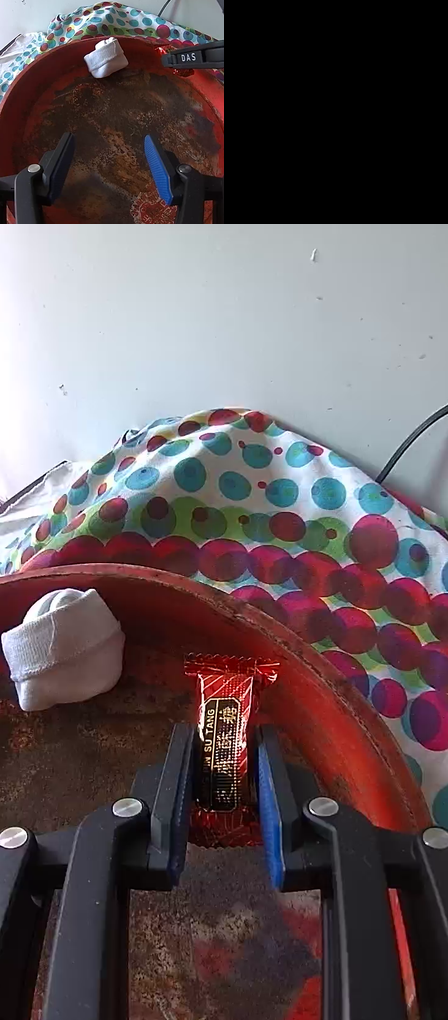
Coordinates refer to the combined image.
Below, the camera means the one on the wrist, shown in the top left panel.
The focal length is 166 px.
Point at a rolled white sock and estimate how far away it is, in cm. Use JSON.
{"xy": [106, 62], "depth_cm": 22.5}
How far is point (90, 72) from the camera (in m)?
0.239
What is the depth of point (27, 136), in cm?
17.5
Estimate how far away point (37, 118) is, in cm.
19.2
